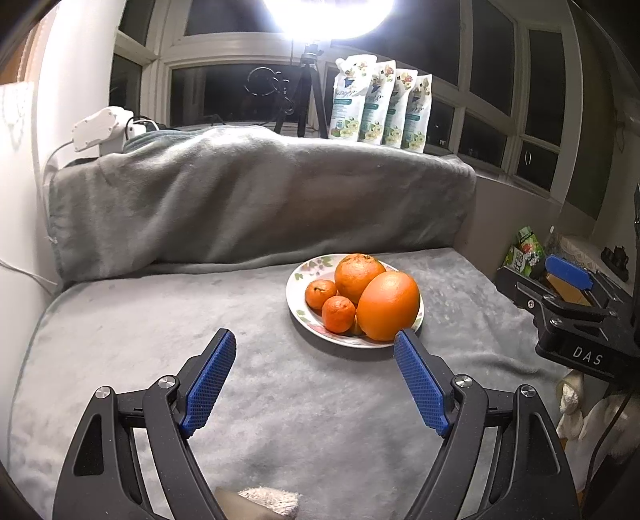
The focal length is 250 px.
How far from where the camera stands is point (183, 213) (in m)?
0.305

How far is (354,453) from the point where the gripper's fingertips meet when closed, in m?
0.135

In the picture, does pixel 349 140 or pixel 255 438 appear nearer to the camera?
pixel 255 438

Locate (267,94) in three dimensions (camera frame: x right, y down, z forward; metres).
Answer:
(-0.211, -0.765, 0.891)

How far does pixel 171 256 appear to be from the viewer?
1.140 feet

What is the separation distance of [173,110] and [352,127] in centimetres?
87.1

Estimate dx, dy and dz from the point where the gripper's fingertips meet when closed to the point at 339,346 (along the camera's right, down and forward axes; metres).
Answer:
(0.028, 0.057, 0.140)

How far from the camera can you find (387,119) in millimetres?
512

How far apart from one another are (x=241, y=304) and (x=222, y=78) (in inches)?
40.51

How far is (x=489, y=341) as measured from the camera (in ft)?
0.887

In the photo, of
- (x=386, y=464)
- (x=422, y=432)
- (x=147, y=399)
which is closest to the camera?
(x=147, y=399)

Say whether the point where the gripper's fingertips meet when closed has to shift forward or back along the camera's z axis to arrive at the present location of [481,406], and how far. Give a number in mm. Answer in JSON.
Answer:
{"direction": "back", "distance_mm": 73}

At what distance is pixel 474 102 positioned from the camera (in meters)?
1.055

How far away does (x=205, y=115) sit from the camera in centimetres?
87.0

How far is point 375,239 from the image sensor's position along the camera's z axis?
44.6 centimetres

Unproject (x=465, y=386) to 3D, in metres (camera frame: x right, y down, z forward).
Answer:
(0.054, 0.044, 0.069)

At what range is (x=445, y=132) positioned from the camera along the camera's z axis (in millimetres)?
1199

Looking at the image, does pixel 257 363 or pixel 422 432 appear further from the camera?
pixel 257 363

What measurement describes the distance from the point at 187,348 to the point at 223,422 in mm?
101

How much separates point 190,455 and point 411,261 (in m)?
0.457

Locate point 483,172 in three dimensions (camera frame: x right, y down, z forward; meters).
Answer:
(1.238, -0.683, 1.394)

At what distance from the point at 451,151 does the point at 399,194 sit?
1.243m

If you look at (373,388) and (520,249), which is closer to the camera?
(373,388)

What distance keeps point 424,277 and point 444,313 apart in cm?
9.0

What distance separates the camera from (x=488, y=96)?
1.051m

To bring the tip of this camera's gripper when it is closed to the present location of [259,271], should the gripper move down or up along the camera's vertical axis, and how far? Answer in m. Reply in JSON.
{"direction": "up", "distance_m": 0.026}

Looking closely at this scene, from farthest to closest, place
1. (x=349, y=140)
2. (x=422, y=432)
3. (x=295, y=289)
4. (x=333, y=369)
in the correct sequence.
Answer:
(x=349, y=140), (x=295, y=289), (x=333, y=369), (x=422, y=432)
